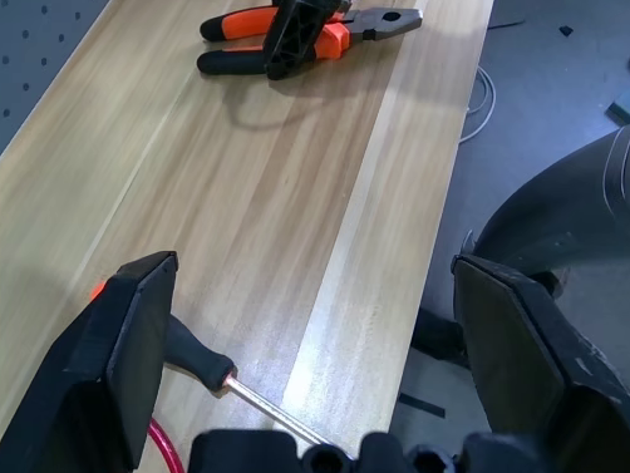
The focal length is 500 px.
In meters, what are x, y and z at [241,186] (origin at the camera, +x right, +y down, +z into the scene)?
(-0.046, -0.031, 0.302)

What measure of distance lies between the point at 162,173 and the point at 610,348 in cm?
82.6

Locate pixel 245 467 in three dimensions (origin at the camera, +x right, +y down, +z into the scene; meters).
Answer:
(-0.008, 0.027, 0.058)

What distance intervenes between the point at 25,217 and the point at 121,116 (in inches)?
3.61

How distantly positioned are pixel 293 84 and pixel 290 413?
0.699 feet

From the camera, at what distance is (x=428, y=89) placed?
1.086 feet

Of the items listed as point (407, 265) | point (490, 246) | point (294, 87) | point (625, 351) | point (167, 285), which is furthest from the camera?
point (625, 351)

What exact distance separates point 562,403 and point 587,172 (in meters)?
0.34

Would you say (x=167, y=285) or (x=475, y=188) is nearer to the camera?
(x=167, y=285)

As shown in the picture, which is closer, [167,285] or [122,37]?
[167,285]

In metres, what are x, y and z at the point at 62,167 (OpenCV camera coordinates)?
(-0.166, -0.046, 0.311)

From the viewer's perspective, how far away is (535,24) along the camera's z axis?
1175 mm

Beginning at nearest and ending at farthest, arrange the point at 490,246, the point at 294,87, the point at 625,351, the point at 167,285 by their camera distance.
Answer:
1. the point at 167,285
2. the point at 294,87
3. the point at 490,246
4. the point at 625,351

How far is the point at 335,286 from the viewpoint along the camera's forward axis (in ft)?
0.89

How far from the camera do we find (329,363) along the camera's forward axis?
9.94 inches

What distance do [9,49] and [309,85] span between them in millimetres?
195

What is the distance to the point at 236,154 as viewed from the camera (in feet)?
1.02

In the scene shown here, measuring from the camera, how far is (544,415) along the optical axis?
0.276ft

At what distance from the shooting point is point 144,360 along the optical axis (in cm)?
9.8

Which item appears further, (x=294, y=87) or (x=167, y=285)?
(x=294, y=87)

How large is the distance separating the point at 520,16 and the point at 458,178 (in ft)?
1.61

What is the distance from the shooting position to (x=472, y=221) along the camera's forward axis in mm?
945

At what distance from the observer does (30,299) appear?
0.891ft
